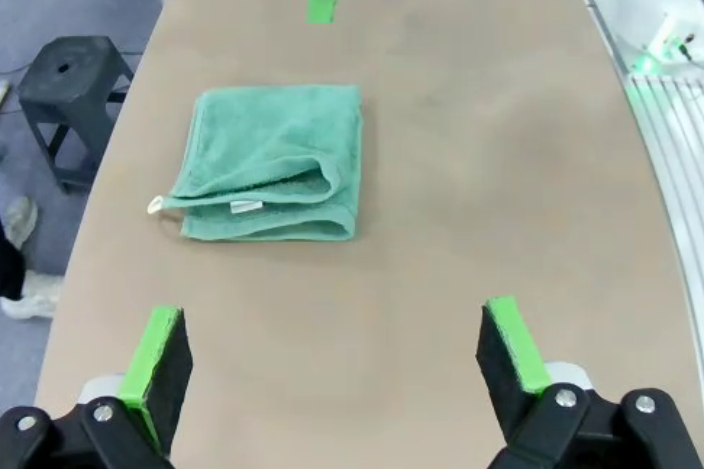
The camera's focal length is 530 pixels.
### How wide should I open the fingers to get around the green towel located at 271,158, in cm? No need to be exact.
18 centimetres

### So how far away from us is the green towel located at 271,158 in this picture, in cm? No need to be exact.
52 centimetres

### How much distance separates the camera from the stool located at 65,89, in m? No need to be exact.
1.30 metres

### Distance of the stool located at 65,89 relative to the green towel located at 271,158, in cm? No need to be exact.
105 centimetres

